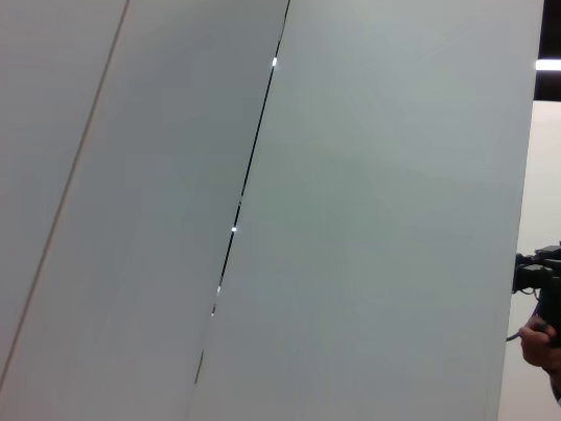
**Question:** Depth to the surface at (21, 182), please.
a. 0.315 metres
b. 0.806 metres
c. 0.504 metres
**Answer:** c

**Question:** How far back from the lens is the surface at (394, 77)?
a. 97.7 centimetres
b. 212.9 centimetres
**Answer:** a

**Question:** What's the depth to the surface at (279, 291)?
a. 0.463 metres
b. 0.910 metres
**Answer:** b

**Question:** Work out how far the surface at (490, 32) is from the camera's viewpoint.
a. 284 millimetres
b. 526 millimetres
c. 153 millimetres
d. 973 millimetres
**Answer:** d

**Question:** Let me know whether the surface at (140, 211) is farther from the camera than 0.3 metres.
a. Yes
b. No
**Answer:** a

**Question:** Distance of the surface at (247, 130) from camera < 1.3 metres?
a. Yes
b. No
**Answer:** a

